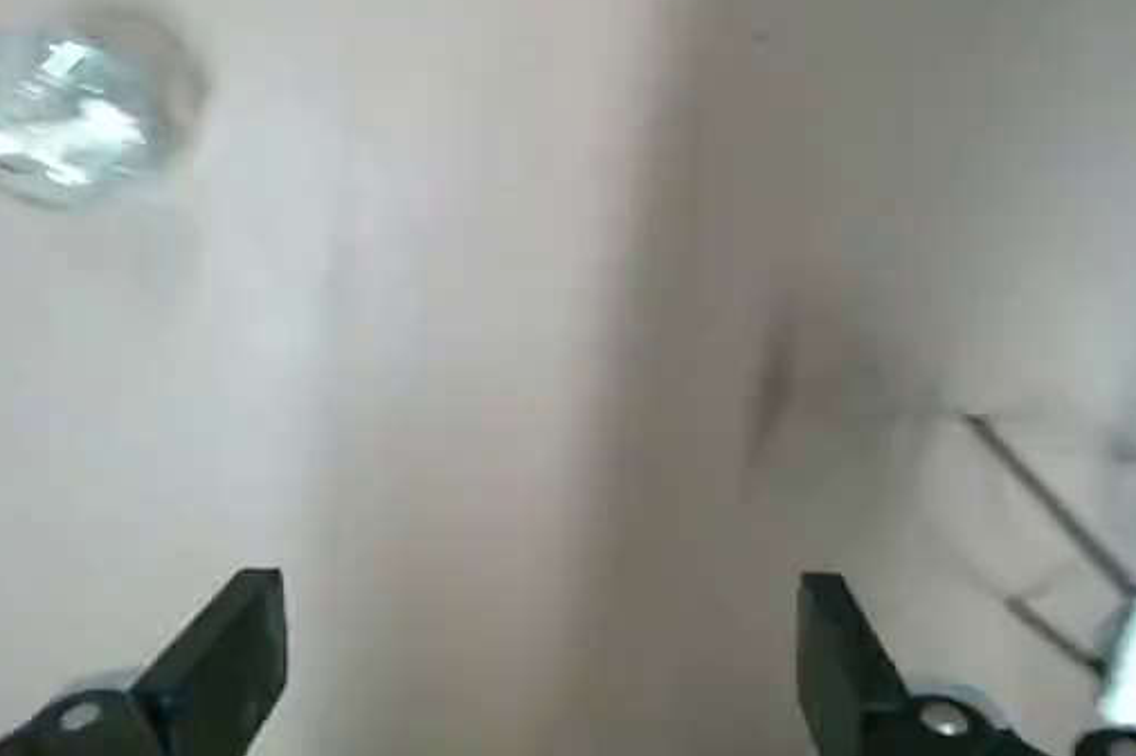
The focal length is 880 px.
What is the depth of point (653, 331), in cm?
43.2
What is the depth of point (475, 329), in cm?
43.1
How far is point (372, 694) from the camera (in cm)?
49.1
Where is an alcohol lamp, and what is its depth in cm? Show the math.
Location: (61, 120)
Opposite edges: (50, 29), (67, 205)
Size in the image = √((67 − 50)² + (205 − 29)²) = 177 px
Physical size ≈ 8.1 cm
Distance from the camera = focal length × physical size ÷ size in the image = 880 × 8.1 ÷ 177 = 40.3 cm
